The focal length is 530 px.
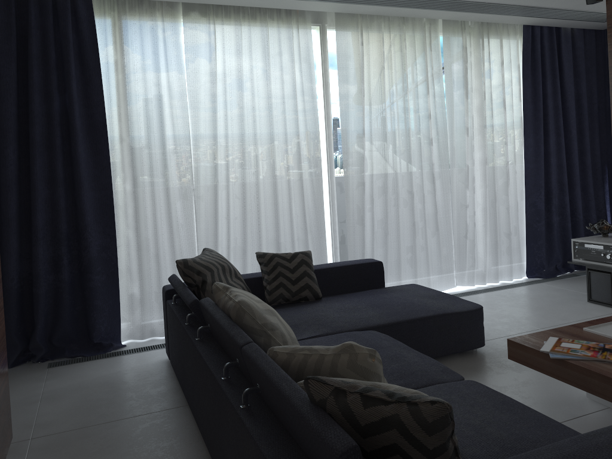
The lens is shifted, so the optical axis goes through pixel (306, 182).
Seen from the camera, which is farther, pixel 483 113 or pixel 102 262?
pixel 483 113

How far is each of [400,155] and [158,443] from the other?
320cm

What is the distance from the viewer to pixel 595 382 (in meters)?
2.13

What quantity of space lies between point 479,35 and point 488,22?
0.23 m

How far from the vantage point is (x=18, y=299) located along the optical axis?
3.63 m

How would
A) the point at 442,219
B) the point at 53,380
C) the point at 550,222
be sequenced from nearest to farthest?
the point at 53,380
the point at 442,219
the point at 550,222

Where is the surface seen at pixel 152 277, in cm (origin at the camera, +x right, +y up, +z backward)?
(-118, -73, -405)

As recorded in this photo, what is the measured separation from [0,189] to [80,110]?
2.48 feet

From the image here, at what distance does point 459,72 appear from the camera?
5039 millimetres

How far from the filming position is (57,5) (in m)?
3.72

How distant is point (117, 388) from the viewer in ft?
10.2

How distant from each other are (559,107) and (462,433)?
179 inches

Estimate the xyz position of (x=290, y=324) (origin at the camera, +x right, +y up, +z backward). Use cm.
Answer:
(-9, -83, -308)

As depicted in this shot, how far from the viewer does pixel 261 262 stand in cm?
366

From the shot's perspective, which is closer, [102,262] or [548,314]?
[102,262]

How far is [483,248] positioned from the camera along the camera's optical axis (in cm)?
513

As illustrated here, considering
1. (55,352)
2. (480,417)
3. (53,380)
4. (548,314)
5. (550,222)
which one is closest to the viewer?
(480,417)

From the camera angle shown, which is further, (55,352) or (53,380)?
(55,352)

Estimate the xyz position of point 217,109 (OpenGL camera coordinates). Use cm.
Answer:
(-71, 59, -426)

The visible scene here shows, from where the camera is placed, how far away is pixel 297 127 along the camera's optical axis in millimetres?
4425

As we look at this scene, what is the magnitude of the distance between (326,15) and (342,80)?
2.00 ft

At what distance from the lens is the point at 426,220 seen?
489cm

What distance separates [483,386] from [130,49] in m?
3.31
